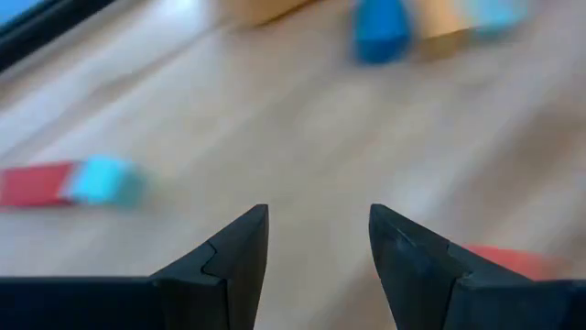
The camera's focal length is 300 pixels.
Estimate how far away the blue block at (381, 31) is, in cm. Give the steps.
True size ≈ 4.0 cm
Opposite edges: (354, 31), (410, 31)
Apparent size = 410 − 354 = 56 px
Distance = focal length × true size / apparent size = 300 × 4.0 / 56 = 21.4 cm
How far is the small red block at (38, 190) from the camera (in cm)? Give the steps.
True size ≈ 2.9 cm
Opposite edges: (38, 166), (38, 205)
Apparent size = 205 − 166 = 39 px
Distance = focal length × true size / apparent size = 300 × 2.9 / 39 = 22.3 cm
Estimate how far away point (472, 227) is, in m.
0.20
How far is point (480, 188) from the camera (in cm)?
20.4
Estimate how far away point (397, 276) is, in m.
0.08
